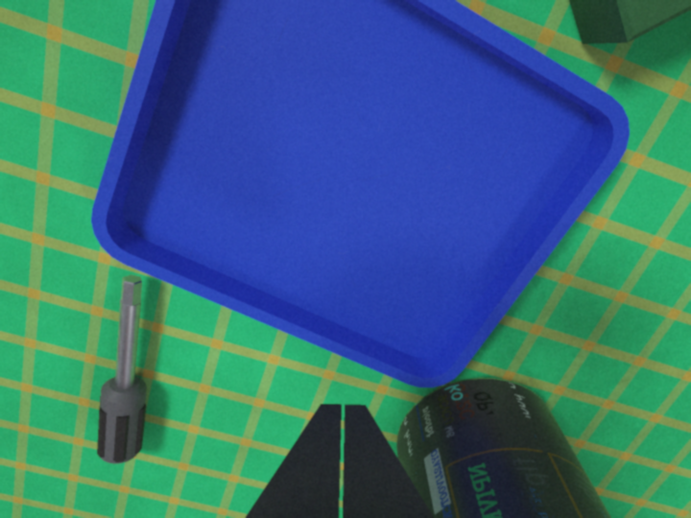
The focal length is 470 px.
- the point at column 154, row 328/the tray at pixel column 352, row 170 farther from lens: The point at column 154, row 328.
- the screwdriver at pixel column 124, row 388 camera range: 19.6 centimeters.
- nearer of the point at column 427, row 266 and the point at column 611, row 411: The point at column 427, row 266.
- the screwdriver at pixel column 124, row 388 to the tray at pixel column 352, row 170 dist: 13.2 centimeters.
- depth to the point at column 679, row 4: 12.4 centimeters.
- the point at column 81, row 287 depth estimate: 19.1 centimeters.
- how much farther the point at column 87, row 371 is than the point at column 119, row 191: 4.6 centimeters.
